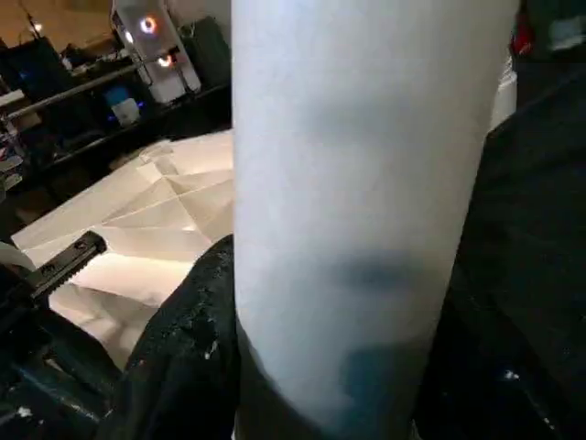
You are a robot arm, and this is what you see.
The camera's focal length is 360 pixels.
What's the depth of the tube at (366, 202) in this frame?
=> 53 mm
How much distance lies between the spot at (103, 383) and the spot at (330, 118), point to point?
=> 195 mm
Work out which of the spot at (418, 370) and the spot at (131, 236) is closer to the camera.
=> The spot at (418, 370)
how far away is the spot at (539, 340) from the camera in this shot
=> 148 mm
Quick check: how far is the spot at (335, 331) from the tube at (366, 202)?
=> 24 mm
